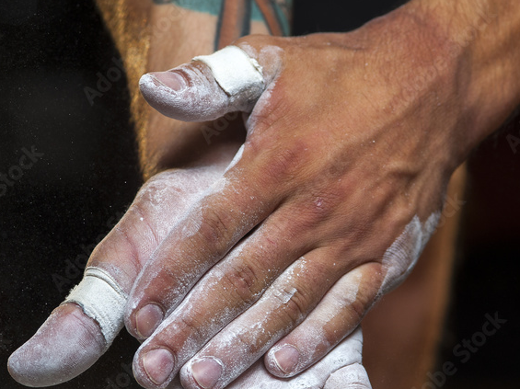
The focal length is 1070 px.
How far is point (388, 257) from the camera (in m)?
0.468
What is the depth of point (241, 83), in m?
0.432
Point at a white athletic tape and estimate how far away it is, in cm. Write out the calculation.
Position in the image: (100, 301)
Opposite edges: (85, 270), (116, 336)
Span in pixels = √((116 − 85)² + (336 − 270)²) = 73 px
Actual span ≈ 2.9 cm
Depth = focal length × actual span ÷ span in pixels = 1070 × 2.9 ÷ 73 = 42.5 cm
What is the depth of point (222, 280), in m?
0.426
